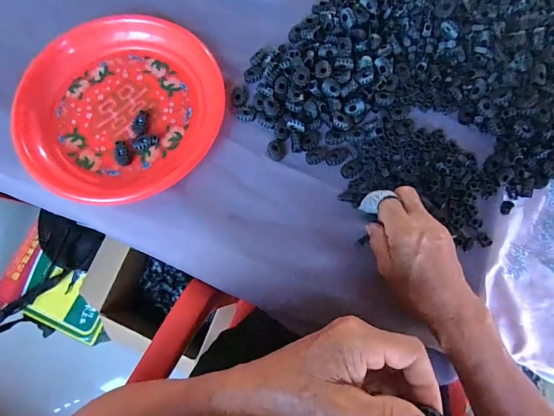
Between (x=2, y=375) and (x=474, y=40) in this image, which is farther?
(x=2, y=375)

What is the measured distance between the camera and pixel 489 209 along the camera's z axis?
358 mm

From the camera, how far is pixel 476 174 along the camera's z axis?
1.195 ft

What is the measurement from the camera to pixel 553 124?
1.187 feet

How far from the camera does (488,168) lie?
0.37m

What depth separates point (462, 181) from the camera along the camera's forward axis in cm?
36.1

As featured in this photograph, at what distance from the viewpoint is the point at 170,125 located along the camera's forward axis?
0.39 metres

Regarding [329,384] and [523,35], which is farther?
[523,35]

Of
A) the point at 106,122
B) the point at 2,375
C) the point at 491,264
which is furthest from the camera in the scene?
the point at 2,375

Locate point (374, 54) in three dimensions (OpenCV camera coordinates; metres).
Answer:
(0.110, -0.172, 0.386)

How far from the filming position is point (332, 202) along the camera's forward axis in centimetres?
36.5

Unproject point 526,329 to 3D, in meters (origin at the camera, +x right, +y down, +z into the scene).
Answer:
(0.246, 0.120, 0.338)

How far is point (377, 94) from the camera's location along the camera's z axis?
0.38 m

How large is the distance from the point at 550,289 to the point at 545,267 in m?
0.02

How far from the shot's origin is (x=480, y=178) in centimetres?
36.5

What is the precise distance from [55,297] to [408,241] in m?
0.83

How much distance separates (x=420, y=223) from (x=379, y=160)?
0.10 m

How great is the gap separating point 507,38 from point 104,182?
45.6cm

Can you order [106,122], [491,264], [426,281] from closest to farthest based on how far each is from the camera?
[426,281], [491,264], [106,122]

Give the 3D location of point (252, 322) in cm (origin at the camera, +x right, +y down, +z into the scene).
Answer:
(-3.3, 15.3, 45.9)

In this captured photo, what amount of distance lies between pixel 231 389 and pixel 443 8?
1.409ft

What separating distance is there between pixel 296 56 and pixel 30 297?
0.81 meters
